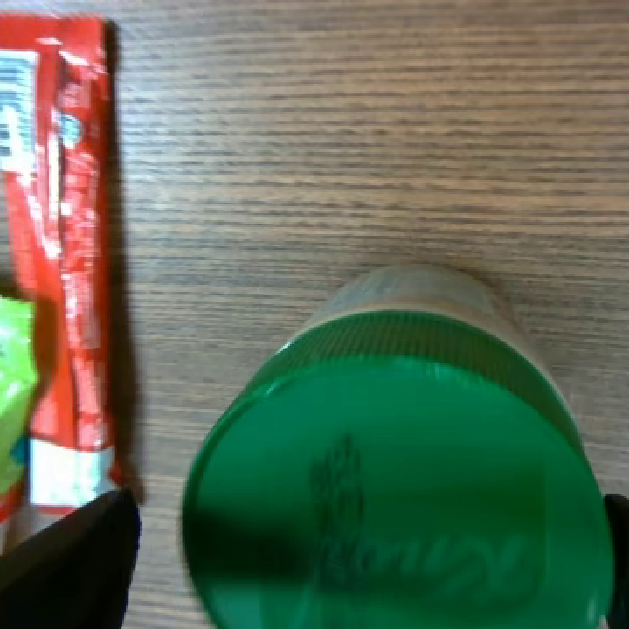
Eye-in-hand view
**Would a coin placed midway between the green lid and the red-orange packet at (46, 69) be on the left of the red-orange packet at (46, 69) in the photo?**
no

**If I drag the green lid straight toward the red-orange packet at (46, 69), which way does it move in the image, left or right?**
left

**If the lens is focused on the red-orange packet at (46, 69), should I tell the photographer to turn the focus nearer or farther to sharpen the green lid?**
nearer

